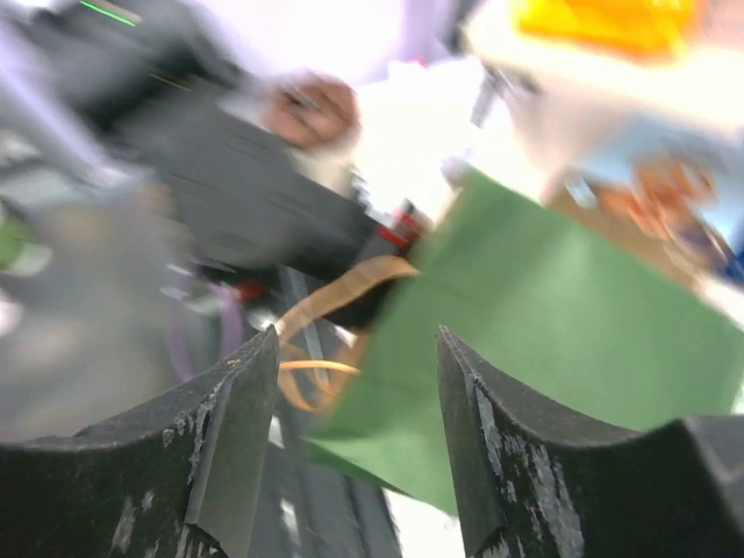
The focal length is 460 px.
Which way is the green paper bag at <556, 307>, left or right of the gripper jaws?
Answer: Right.
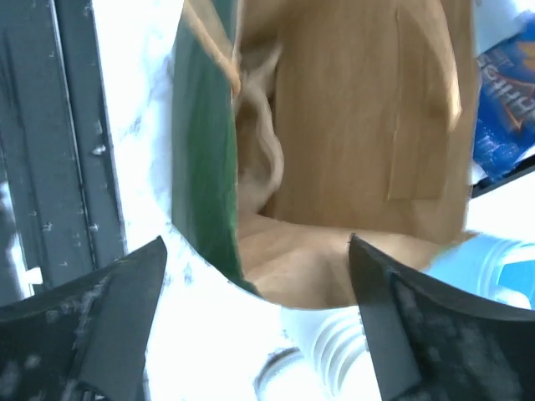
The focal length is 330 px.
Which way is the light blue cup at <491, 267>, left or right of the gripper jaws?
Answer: Right.
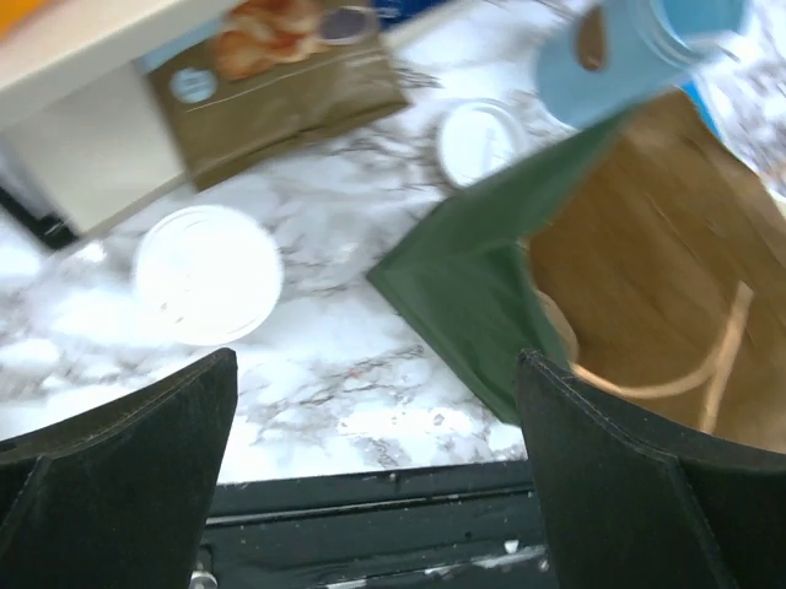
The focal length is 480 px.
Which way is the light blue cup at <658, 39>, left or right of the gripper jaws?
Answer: Right.
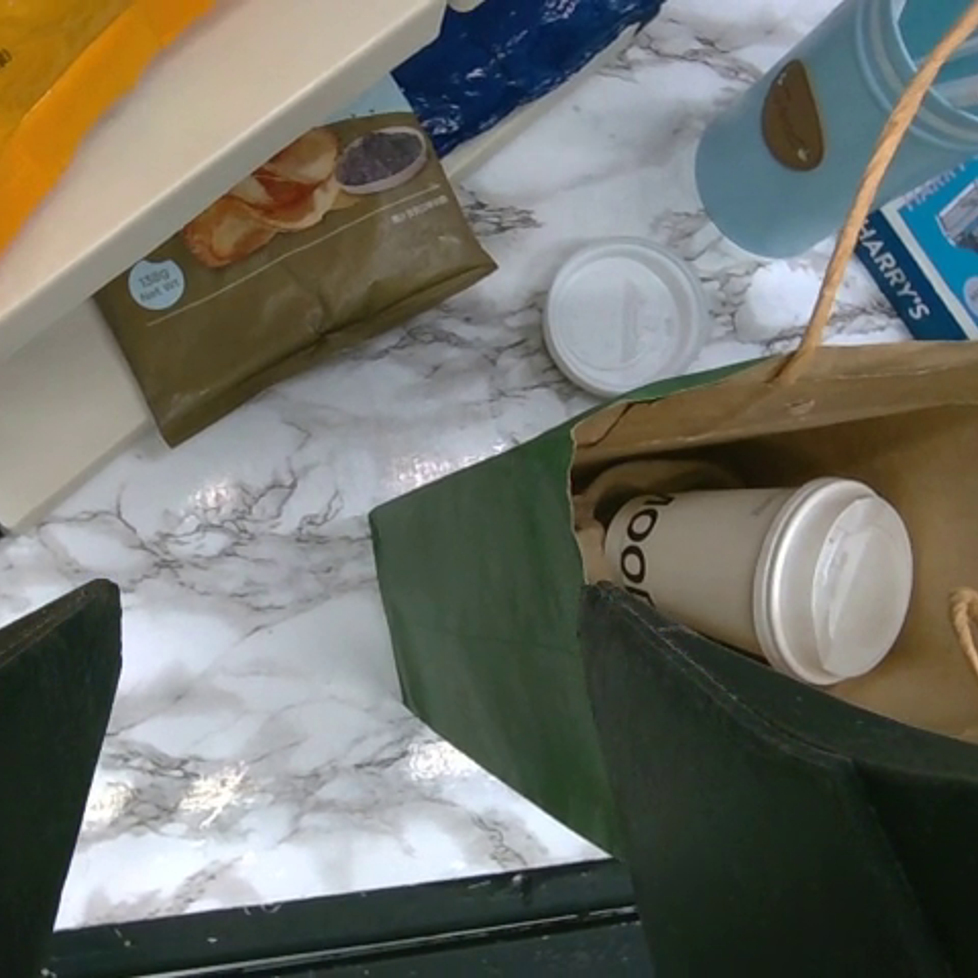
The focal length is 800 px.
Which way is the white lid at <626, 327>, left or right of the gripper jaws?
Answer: Right.
